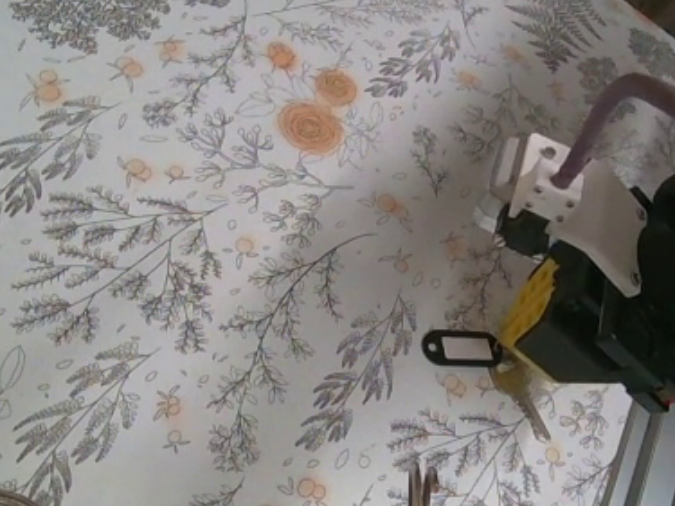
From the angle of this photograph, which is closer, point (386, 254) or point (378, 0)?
point (386, 254)

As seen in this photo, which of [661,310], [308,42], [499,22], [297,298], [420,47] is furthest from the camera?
[499,22]

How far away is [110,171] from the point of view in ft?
1.241

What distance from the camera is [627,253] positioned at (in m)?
0.293

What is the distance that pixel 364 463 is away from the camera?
33.7cm

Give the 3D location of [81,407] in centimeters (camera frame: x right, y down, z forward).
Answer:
(-11.1, 6.8, 31.3)

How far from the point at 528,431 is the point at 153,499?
198 millimetres

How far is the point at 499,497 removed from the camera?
13.72 inches

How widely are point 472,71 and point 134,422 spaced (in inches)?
13.43

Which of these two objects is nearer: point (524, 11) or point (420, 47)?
point (420, 47)

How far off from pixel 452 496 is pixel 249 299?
144 millimetres

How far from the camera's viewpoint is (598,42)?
586mm

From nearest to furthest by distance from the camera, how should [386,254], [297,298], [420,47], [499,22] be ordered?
[297,298] < [386,254] < [420,47] < [499,22]

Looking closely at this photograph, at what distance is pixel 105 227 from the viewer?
36.2cm

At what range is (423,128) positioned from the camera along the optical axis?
46.7cm

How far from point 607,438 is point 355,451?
15.6cm

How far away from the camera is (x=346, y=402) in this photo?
0.351 metres

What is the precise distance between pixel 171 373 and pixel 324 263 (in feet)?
0.340

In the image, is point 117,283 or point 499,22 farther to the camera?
point 499,22

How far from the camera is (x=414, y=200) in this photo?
17.05 inches

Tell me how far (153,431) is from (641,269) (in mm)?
227

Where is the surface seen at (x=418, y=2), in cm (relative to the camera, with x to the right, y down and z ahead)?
(6.1, -18.4, 53.2)

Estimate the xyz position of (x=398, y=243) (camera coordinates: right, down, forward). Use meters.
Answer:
(0.036, -0.005, 0.412)
